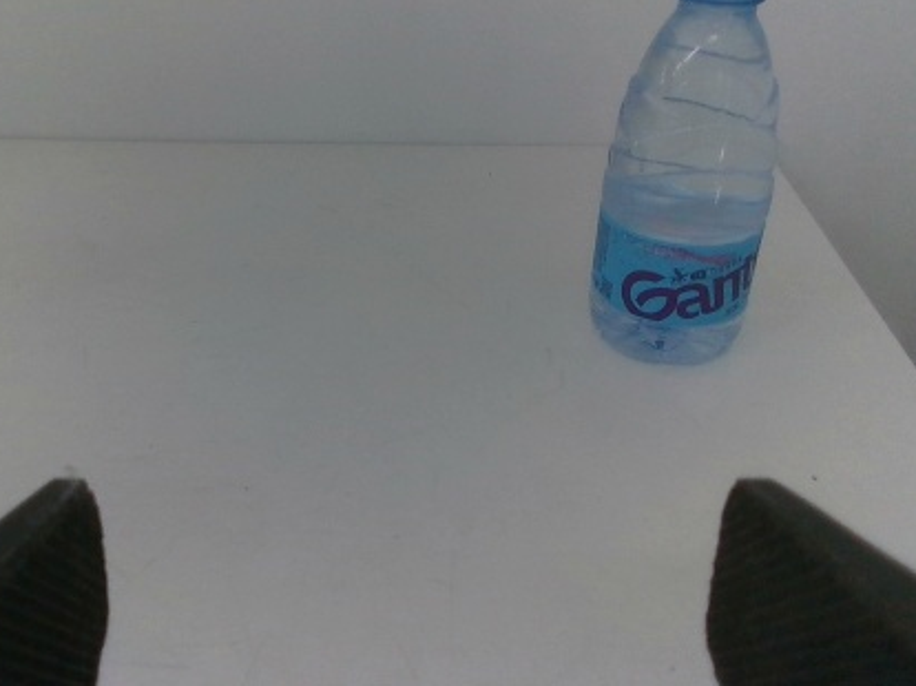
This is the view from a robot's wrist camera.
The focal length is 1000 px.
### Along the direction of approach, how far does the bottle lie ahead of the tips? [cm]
28.2 centimeters

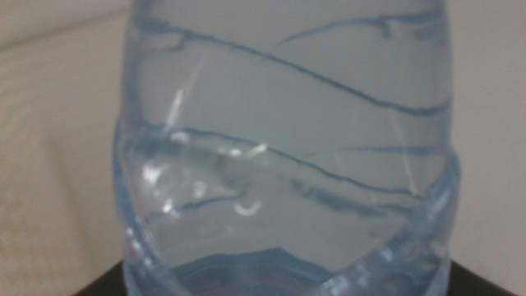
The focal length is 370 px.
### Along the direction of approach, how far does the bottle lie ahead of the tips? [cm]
15.4 centimeters

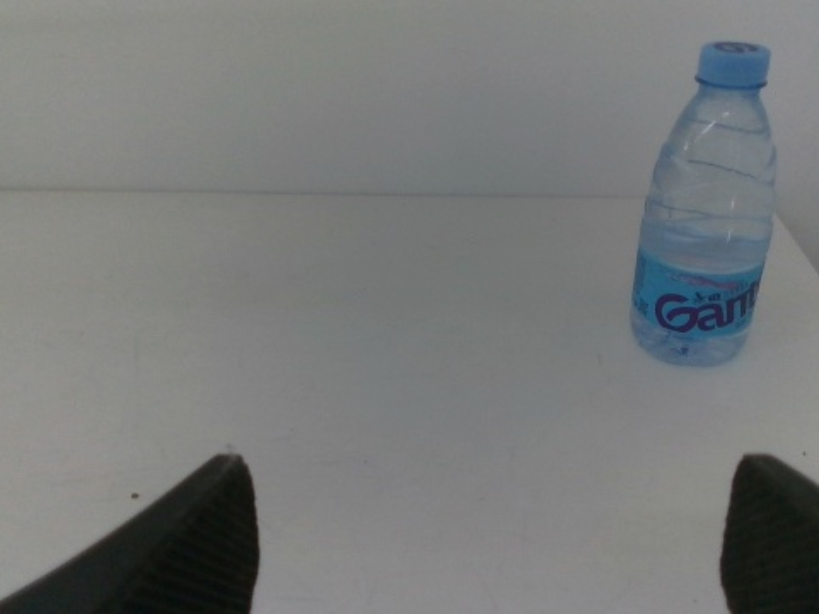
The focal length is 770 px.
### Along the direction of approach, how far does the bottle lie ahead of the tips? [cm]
28.1 centimeters

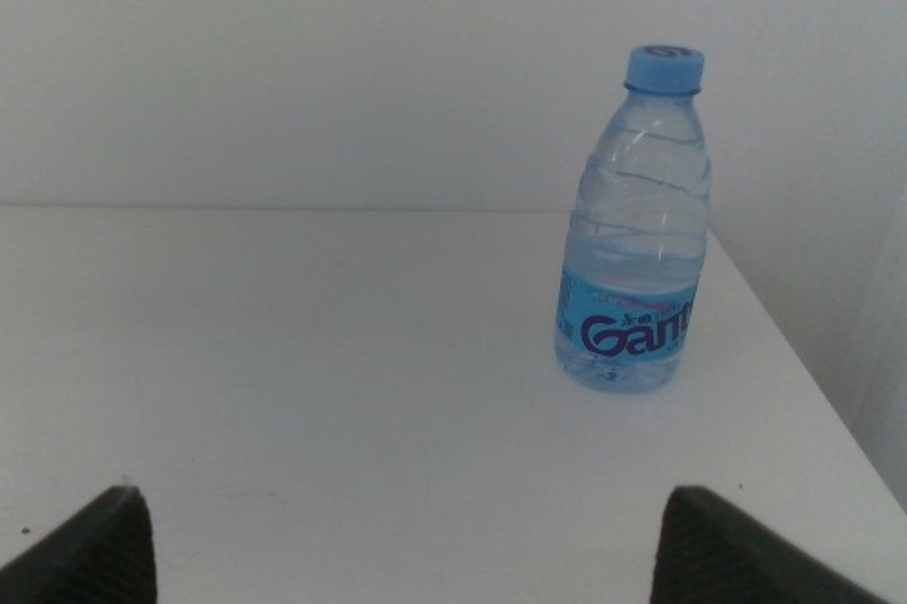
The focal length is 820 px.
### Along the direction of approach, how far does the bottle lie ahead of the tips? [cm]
28.1 centimeters

